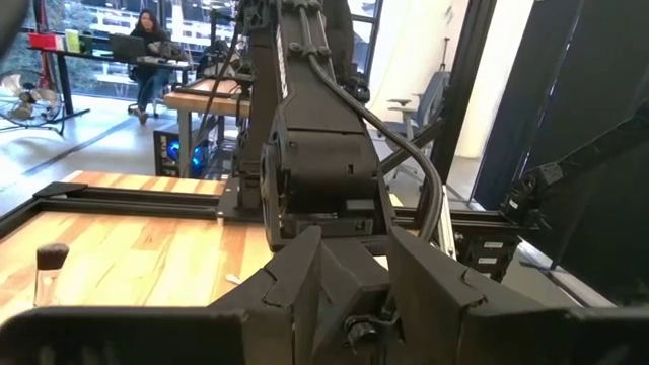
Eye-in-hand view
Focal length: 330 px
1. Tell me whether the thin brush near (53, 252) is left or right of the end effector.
Easy: left.
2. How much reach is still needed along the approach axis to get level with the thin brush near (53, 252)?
Looks like 14.8 cm.
